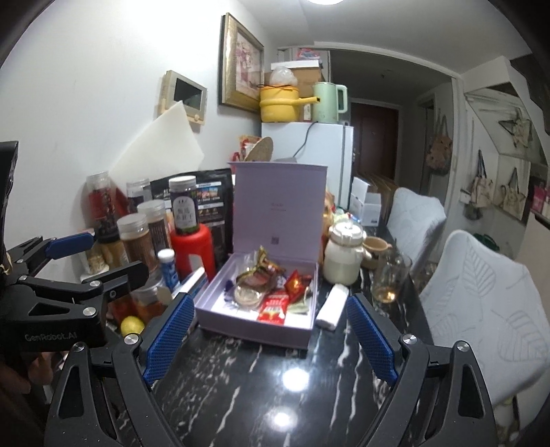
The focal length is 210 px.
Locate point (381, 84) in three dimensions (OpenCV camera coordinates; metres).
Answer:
(1.456, -1.977, 1.971)

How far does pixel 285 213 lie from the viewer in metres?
0.505

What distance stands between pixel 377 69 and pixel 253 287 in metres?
2.463

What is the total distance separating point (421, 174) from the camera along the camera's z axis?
243.1 centimetres

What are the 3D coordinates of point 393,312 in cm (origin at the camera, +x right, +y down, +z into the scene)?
(28.9, 18.2, 41.5)

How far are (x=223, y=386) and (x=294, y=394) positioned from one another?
0.113 meters

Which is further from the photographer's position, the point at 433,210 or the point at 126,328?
the point at 433,210

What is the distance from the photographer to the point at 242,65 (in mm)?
803

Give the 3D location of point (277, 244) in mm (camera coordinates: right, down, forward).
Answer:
(18, 25, 529)

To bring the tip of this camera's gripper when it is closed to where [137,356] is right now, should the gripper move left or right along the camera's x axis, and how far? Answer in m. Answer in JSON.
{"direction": "left", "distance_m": 0.059}

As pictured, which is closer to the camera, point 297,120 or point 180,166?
point 180,166

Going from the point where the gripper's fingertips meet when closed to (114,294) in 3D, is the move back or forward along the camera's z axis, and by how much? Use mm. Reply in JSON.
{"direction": "back", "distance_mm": 27}

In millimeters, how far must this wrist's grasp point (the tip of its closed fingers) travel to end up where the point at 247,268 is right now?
375

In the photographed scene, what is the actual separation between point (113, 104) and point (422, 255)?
3.198 ft

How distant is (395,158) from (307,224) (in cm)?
372.8

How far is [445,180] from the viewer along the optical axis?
1.526m

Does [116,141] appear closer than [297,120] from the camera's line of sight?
Yes

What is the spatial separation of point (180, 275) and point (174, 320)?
1.257 feet

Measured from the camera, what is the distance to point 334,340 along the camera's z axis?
36.3 cm

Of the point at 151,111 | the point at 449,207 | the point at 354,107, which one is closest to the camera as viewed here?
the point at 151,111

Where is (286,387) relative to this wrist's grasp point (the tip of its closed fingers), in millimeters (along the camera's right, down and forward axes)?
(25, 207, 146)

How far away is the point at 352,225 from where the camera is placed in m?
0.478

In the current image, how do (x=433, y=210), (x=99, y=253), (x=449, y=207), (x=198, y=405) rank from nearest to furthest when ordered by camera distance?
(x=198, y=405) → (x=99, y=253) → (x=433, y=210) → (x=449, y=207)

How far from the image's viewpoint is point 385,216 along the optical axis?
973 millimetres

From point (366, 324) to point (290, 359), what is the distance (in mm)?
289

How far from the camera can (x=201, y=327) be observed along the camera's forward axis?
15.23 inches

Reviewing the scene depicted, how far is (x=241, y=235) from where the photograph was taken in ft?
1.784
